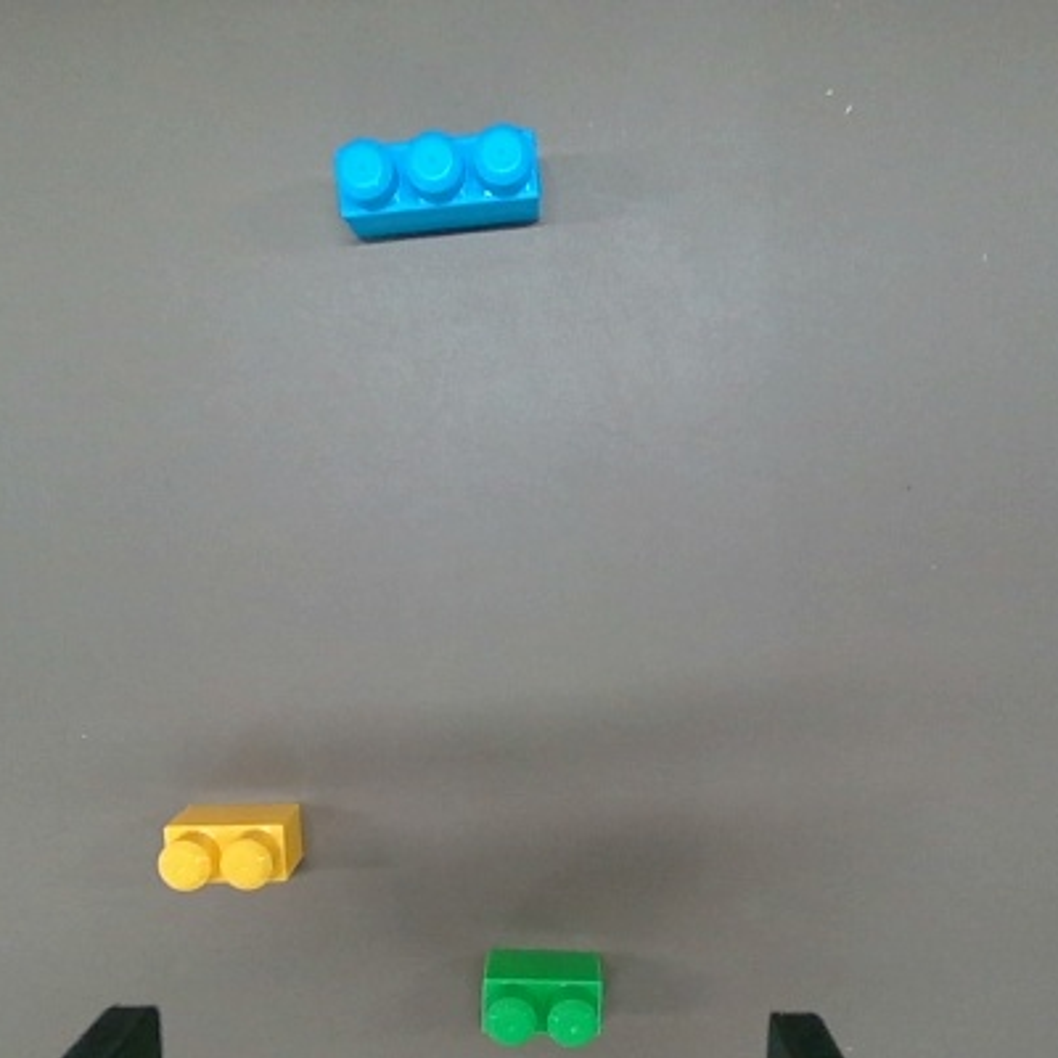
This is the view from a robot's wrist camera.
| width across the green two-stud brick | 6.2 centimetres |
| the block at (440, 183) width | 4.6 centimetres |
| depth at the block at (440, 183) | 46.9 centimetres |
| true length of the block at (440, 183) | 9.3 centimetres |
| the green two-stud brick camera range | 53.4 centimetres |
